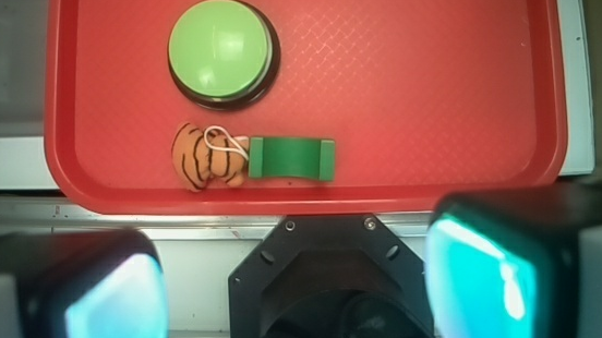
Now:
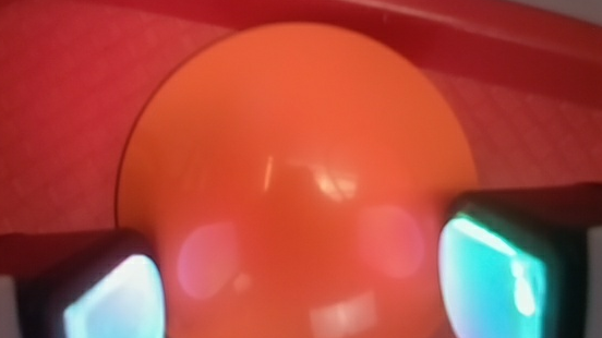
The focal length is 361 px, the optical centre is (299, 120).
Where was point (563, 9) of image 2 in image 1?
out of view
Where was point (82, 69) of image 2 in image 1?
out of view
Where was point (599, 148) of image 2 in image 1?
out of view
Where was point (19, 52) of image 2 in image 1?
out of view
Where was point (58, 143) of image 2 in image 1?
out of view
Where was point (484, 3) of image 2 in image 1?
out of view
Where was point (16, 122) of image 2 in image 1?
out of view
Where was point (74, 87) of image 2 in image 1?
out of view
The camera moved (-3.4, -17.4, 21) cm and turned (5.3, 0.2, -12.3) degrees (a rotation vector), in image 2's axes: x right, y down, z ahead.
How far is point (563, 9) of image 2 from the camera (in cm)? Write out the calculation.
Match in image 1: out of view, so can't triangulate
Depth ≈ 10.2 cm
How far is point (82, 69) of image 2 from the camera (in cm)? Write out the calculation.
Match in image 1: out of view, so can't triangulate
Depth ≈ 10.3 cm
